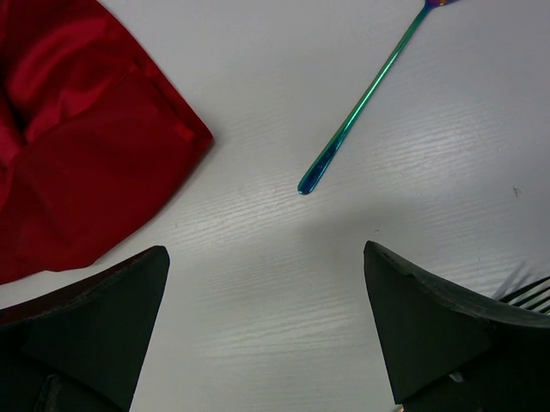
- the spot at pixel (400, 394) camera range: 0.11 m.
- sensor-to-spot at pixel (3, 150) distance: 0.33 m.
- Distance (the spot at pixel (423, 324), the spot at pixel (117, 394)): 0.09 m.
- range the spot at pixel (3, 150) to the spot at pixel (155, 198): 0.18 m.
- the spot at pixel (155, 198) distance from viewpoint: 0.29 m.
